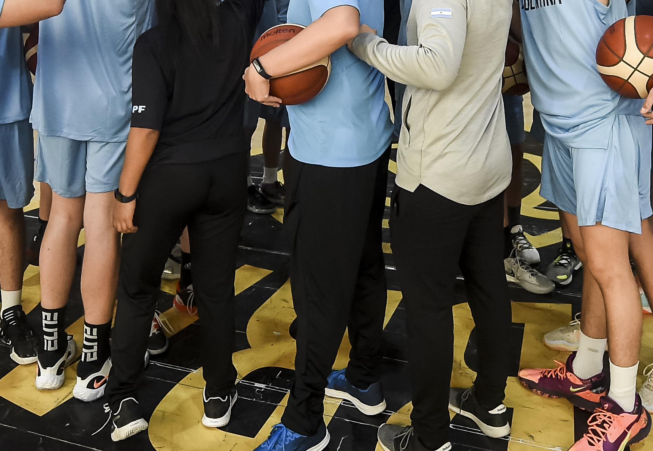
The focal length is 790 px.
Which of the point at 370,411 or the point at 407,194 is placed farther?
the point at 370,411

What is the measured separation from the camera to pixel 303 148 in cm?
249

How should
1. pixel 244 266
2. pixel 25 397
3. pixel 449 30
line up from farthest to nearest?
pixel 244 266 → pixel 25 397 → pixel 449 30

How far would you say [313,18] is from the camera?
2.35 metres

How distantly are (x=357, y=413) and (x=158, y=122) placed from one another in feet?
4.27

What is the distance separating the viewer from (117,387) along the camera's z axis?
2.83 meters

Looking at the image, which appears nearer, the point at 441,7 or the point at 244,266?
the point at 441,7

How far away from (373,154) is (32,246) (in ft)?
8.97

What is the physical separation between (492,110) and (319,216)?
0.63m

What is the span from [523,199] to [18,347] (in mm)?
3384

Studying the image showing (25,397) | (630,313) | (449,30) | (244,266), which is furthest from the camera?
(244,266)

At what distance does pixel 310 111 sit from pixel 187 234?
61.7 inches

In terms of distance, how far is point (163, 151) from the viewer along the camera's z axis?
253 centimetres

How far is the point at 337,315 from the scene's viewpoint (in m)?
2.58

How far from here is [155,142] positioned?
2.51 metres

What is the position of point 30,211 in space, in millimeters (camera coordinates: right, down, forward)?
(-1951, -105, 5262)

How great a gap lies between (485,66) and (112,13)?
4.52ft

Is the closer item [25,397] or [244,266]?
[25,397]

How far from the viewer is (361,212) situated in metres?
2.51

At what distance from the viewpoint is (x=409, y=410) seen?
9.83 feet

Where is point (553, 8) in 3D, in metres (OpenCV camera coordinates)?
(0.74, -0.71, 2.50)

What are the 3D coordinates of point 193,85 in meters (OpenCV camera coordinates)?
(-0.43, -0.45, 2.50)

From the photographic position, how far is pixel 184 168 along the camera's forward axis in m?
2.53
